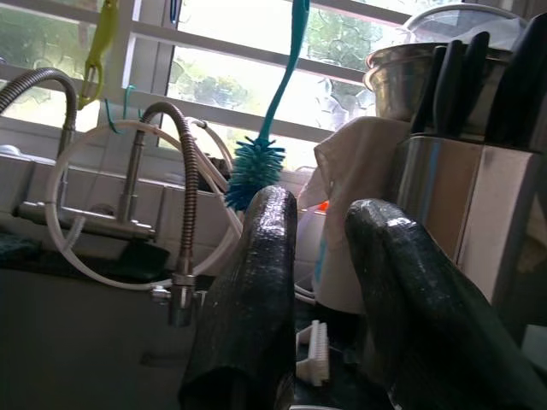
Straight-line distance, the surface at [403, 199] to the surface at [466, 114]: 10.0 centimetres.
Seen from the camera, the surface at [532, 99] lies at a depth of 28.9 centimetres.
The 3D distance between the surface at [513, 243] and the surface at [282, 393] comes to 30.2 centimetres.
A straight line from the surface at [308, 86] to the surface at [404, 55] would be 20.0 centimetres long.
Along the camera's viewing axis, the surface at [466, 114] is 31.8 centimetres out.
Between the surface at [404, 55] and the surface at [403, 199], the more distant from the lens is the surface at [404, 55].
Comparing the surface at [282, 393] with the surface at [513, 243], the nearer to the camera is the surface at [282, 393].
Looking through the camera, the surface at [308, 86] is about 57.2 centimetres away.
